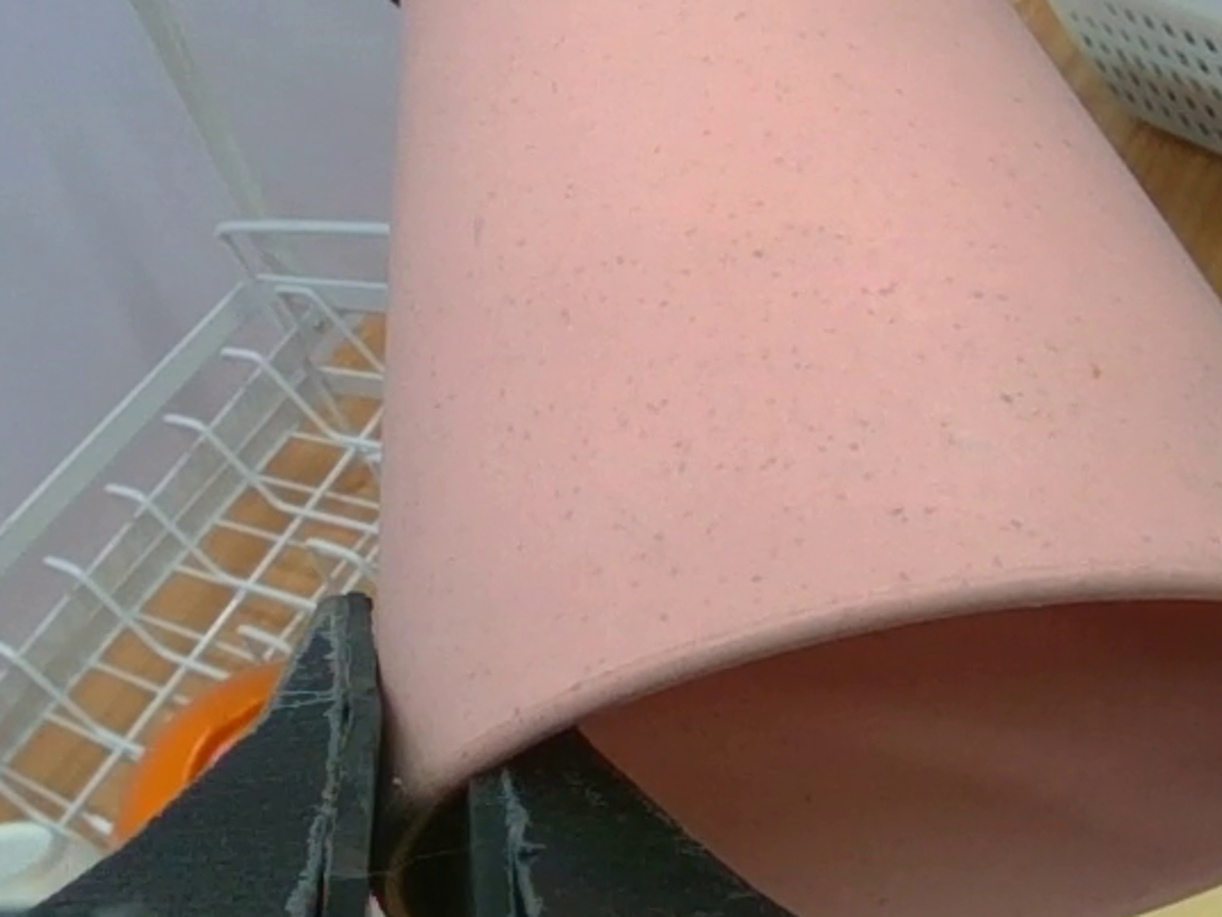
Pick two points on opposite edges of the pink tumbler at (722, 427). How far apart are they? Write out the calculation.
Physical span ≈ 7.3 cm
Endpoints: (383, 664), (1113, 156)
Span in the image = √((1113 - 383)² + (664 - 156)²) = 889 px
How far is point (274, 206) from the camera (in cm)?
74.0
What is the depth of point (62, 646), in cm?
58.0
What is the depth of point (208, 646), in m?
0.59
